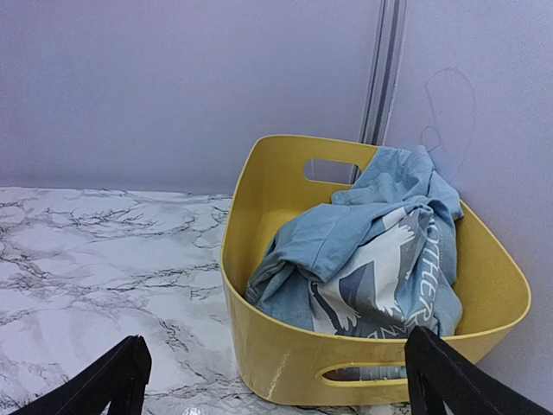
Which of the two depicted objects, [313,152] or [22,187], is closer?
[313,152]

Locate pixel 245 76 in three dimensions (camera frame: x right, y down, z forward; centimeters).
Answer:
(-3.5, -19.1, 41.3)

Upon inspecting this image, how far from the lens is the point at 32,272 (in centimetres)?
26.2

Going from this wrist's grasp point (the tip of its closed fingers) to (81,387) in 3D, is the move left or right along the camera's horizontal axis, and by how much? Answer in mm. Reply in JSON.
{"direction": "left", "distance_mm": 50}

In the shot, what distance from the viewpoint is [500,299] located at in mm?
167

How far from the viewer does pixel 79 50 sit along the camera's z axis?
0.363 metres

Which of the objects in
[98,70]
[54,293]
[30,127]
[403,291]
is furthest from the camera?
[30,127]

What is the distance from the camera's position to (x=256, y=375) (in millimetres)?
164

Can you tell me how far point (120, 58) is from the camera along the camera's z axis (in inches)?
14.94

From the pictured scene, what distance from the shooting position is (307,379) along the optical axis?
0.148 meters

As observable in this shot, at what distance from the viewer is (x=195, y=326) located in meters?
0.246

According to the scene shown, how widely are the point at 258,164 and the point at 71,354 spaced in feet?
0.913

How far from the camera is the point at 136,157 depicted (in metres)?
0.458

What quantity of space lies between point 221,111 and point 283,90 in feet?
0.328

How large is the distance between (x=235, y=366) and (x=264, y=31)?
0.417 metres

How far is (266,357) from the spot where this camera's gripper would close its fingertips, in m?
0.056

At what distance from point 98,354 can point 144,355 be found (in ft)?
0.538

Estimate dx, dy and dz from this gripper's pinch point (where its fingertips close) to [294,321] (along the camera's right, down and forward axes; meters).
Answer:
(0.017, 0.033, 0.114)

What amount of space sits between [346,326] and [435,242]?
0.332ft

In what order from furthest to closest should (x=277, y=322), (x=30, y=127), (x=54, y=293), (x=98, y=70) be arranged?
(x=30, y=127) > (x=98, y=70) > (x=54, y=293) > (x=277, y=322)

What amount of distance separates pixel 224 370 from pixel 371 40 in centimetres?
46.9

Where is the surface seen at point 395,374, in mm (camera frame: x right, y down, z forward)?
(79, 107, 156)

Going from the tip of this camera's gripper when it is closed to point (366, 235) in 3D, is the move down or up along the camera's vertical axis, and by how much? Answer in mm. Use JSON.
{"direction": "up", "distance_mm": 29}

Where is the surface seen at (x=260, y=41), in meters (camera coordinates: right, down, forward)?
(-0.013, -0.239, 0.389)

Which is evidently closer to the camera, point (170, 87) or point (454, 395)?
point (454, 395)

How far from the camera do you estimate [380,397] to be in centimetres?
16.8

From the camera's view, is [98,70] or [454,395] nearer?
[454,395]
